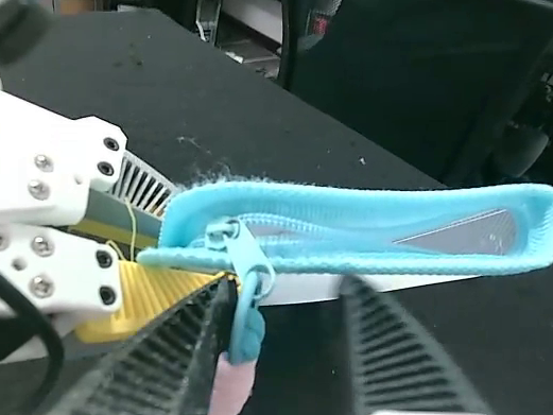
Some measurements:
As for the spot at pixel <75, 308> and the spot at pixel <365, 377>, the farther away is the spot at pixel <75, 308>.
Along the camera's viewing axis, the spot at pixel <452, 372> is 9cm out.
The range from the camera to the spot at pixel <32, 173> is 13cm.
Depth-wise, of the spot at pixel <82, 57> and the spot at pixel <262, 397>, the nearer is the spot at pixel <262, 397>.
Taking depth into account, the spot at pixel <32, 173> and the spot at pixel <439, 52> are 66cm apart.
The Euclidean distance from the spot at pixel <262, 397> to the spot at pixel <75, 308> measures 16cm.
